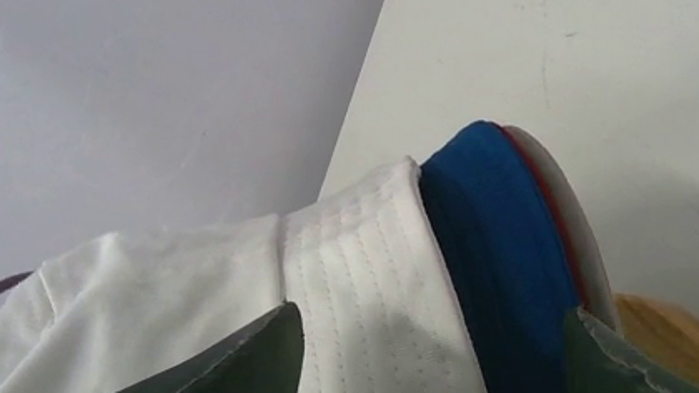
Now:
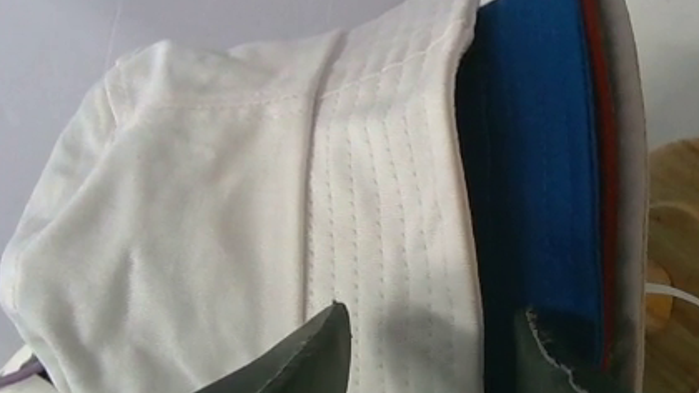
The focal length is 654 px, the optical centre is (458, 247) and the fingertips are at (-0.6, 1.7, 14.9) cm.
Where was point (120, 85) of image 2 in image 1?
[60, 276]
